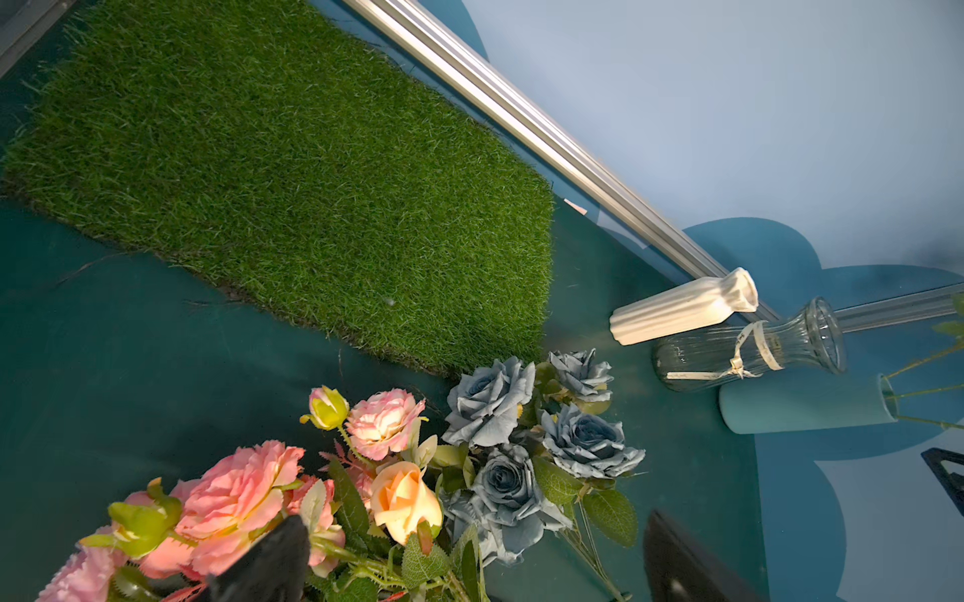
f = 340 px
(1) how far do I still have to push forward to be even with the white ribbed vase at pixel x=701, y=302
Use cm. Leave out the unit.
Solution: 32.6
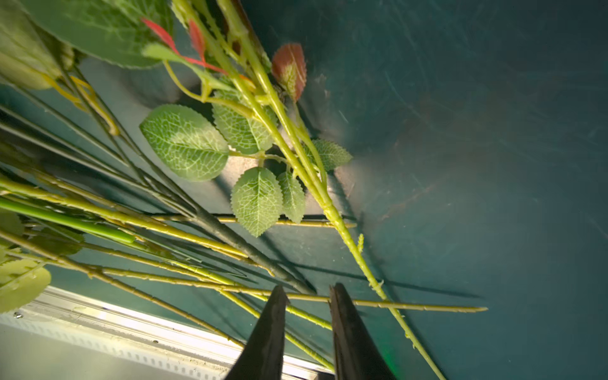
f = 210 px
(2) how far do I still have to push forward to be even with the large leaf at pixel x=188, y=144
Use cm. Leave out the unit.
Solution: 4.2
